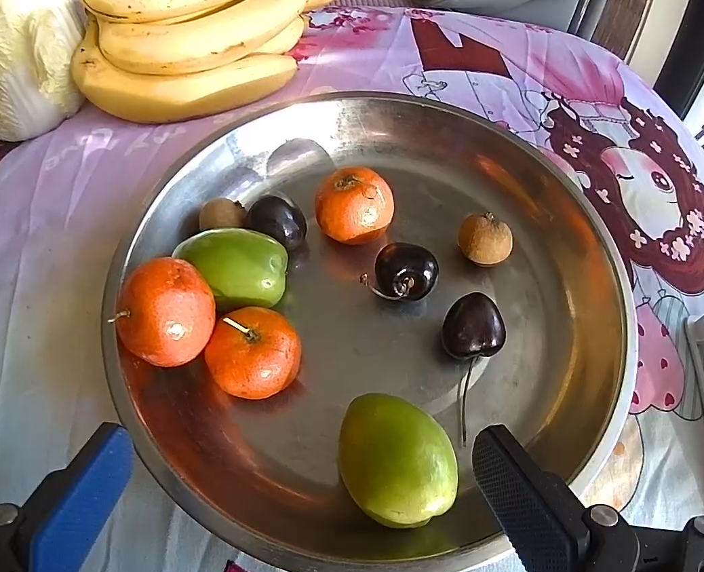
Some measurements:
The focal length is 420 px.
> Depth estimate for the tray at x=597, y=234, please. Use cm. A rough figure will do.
18 centimetres.
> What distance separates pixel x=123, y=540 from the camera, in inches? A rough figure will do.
5 inches.
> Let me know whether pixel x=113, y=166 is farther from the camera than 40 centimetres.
No.
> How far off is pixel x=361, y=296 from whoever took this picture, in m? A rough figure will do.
0.19 metres.
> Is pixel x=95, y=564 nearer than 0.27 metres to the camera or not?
Yes.
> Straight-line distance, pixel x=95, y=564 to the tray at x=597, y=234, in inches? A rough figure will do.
11 inches.
